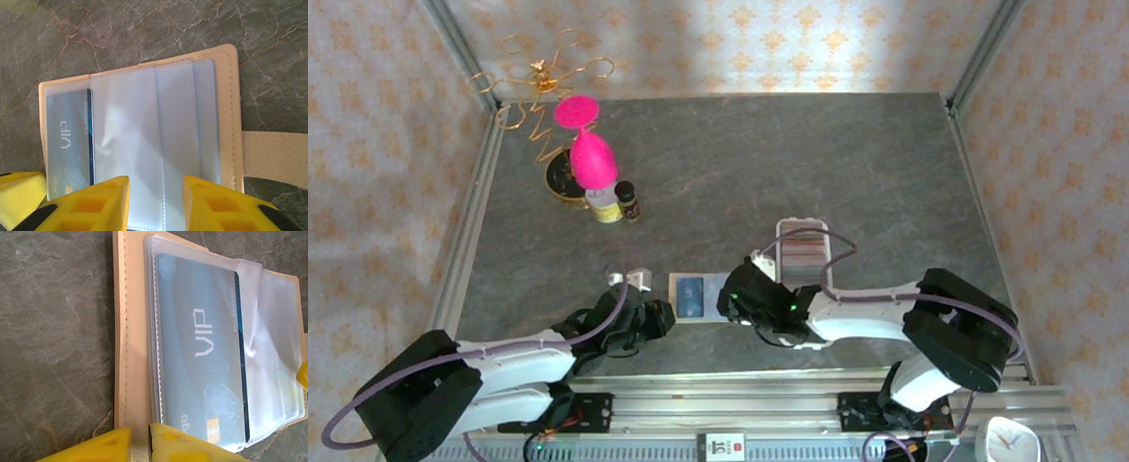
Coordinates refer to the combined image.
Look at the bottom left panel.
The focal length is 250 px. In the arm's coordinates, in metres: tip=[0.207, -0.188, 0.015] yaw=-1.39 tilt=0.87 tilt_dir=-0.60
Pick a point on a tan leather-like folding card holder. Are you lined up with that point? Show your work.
Tan leather-like folding card holder: pixel (125, 317)
Going straight down, the gripper lands at: (142, 437)
Offset right in the picture ≈ -0.008 m
Offset up in the picture ≈ 0.044 m
Picture right, in the arm's axes = (cos(yaw), sin(yaw)) = (cos(-1.39), sin(-1.39)) = (0.180, -0.984)
Picture up, in the arm's axes = (-sin(yaw), cos(yaw)) = (0.984, 0.180)
Move = offset right × picture right + offset up × picture up = -0.008 × (0.180, -0.984) + 0.044 × (0.984, 0.180) = (0.042, 0.016) m
Target = tip + move = (0.207, -0.188) + (0.042, 0.016) = (0.249, -0.172) m
Distance to move = √(0.042² + 0.016²) = 0.045 m
Lined up (within 0.02 m)? 0.045 ≥ 0.02, so no
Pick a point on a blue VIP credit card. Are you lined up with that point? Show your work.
Blue VIP credit card: pixel (199, 350)
Going straight down, the gripper lands at: (142, 437)
Offset right in the picture ≈ 0.027 m
Offset up in the picture ≈ 0.034 m
Picture right, in the arm's axes = (cos(yaw), sin(yaw)) = (cos(-1.39), sin(-1.39)) = (0.180, -0.984)
Picture up, in the arm's axes = (-sin(yaw), cos(yaw)) = (0.984, 0.180)
Move = offset right × picture right + offset up × picture up = 0.027 × (0.180, -0.984) + 0.034 × (0.984, 0.180) = (0.038, -0.020) m
Target = tip + move = (0.207, -0.188) + (0.038, -0.020) = (0.245, -0.208) m
Distance to move = √(0.038² + (-0.020)²) = 0.043 m
Lined up (within 0.02 m)? 0.043 ≥ 0.02, so no
